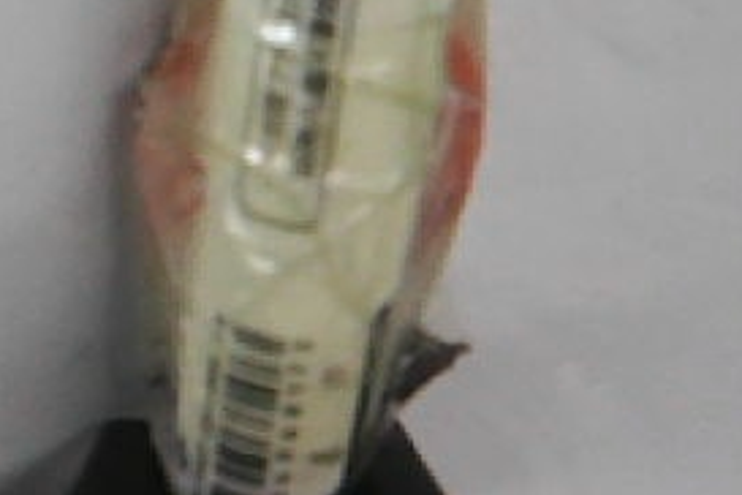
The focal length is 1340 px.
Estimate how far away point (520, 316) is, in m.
0.136
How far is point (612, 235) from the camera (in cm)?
13.5
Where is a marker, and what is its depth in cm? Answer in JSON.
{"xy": [311, 123], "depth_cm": 9.5}
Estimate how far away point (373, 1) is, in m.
0.092
